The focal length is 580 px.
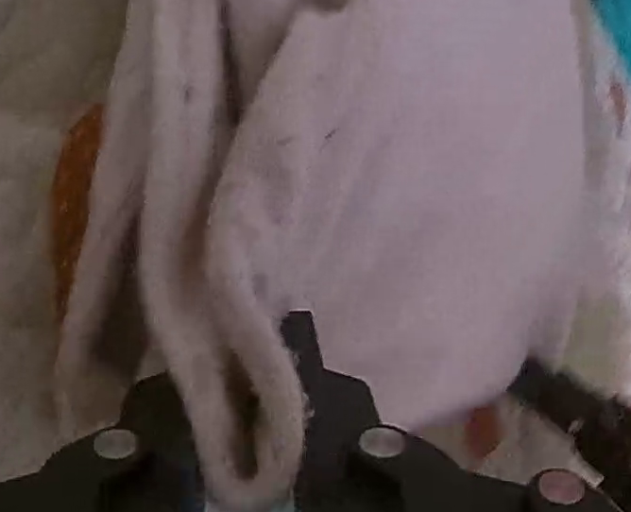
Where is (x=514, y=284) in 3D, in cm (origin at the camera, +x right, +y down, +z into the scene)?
(7.4, 1.2, 20.7)

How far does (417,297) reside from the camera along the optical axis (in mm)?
164

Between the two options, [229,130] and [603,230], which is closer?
[229,130]

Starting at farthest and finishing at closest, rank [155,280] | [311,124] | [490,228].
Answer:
[490,228], [311,124], [155,280]

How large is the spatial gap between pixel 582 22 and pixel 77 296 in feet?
1.503

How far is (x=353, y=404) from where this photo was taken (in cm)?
9.9

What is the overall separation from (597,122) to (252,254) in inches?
16.81

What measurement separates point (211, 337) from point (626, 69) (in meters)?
0.576

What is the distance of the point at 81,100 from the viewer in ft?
0.434

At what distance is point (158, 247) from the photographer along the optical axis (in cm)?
10.1

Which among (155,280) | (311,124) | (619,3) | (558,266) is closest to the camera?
(155,280)

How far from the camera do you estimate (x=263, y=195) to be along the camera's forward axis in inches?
4.37

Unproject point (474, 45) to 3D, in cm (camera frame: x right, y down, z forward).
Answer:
(5.6, -7.0, 18.5)

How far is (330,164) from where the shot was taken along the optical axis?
13.1 cm

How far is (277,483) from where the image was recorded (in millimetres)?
88

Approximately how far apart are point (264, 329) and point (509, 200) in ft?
0.417

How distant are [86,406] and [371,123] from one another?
97mm

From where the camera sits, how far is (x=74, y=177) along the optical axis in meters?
0.130

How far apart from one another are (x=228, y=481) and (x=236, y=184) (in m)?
0.054

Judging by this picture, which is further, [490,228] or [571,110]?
[571,110]

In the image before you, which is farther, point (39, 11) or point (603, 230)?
point (603, 230)

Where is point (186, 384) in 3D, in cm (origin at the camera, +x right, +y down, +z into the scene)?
(-2.2, 2.2, 9.6)

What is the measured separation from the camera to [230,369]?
0.334 feet
